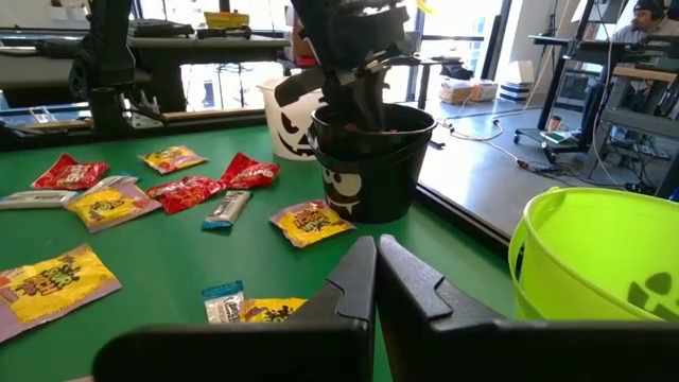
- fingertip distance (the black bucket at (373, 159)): 0.254 metres
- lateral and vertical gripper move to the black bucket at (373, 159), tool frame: right by 0.017 metres and down by 0.038 metres
